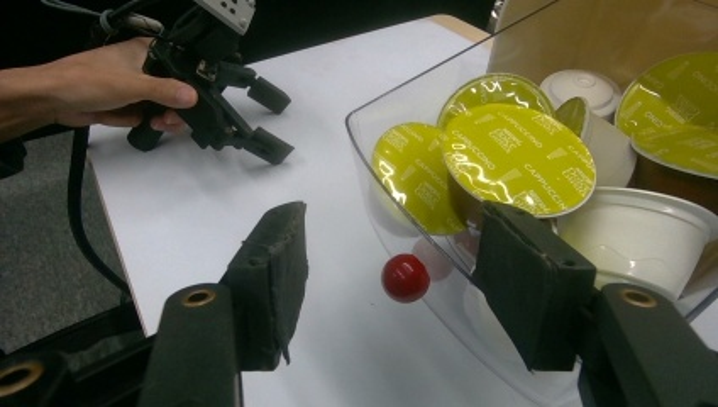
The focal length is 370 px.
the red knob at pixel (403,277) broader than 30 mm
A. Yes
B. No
B.
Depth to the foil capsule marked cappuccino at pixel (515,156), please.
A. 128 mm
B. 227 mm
A.
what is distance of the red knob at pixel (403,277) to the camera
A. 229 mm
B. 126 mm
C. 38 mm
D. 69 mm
B.
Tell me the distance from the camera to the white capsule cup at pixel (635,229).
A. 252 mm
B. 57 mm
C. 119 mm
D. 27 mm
C.
